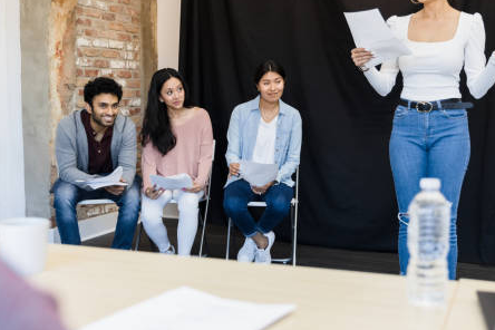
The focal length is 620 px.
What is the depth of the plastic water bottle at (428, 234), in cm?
125.0
